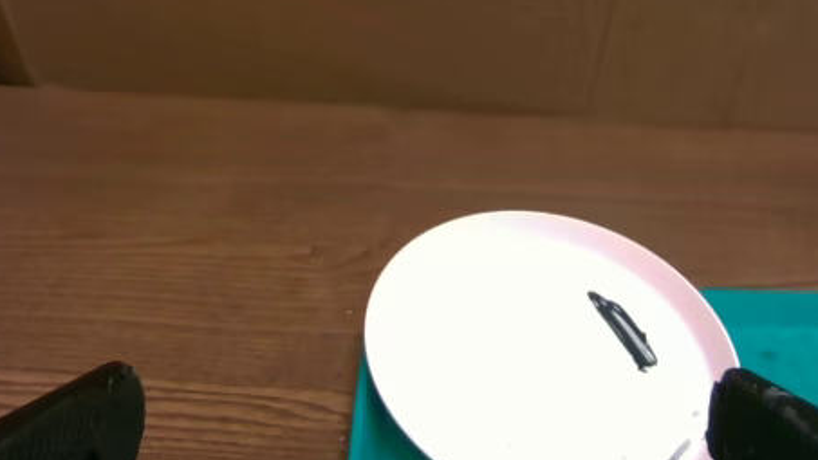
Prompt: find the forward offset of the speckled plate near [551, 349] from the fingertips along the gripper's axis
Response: Roughly 6.8 inches.

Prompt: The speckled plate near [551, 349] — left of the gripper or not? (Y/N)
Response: N.

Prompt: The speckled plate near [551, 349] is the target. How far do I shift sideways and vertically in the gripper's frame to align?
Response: 2.7 inches to the right, then 5.7 inches down.

